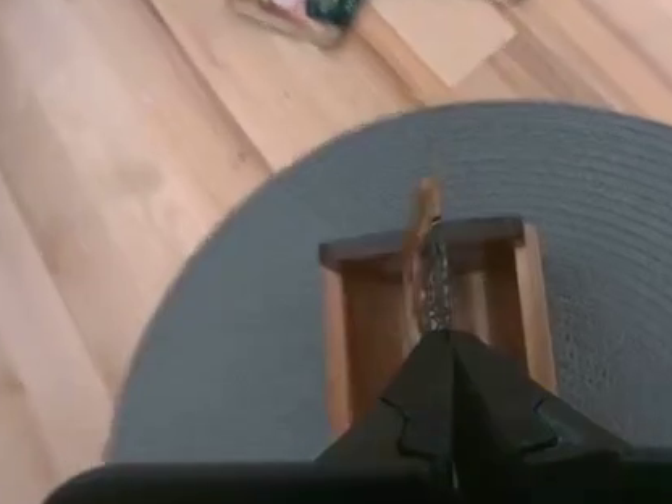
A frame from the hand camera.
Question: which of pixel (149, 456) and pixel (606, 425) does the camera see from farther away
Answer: Pixel (149, 456).

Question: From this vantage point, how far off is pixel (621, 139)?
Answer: 0.211 m.

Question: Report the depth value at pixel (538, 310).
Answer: 0.165 m.

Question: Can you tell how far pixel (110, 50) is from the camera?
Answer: 0.334 m.

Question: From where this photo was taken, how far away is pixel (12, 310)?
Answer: 0.319 m.

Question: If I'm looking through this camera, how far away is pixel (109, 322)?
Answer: 0.292 m.

